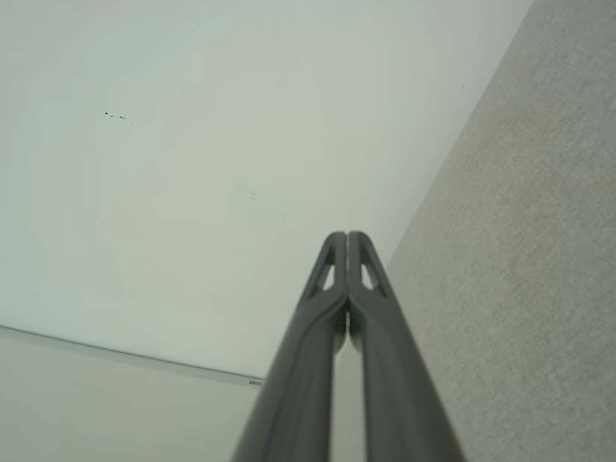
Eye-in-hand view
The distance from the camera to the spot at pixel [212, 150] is sixty-seven centimetres.
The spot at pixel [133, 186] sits seventy-four centimetres from the camera.
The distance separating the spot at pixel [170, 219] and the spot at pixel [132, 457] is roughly forty-nine centimetres.
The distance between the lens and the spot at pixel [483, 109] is thirty-four centimetres.
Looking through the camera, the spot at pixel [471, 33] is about forty-nine centimetres away.
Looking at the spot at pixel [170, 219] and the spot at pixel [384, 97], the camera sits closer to the spot at pixel [384, 97].
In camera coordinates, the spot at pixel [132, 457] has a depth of seventy-seven centimetres.
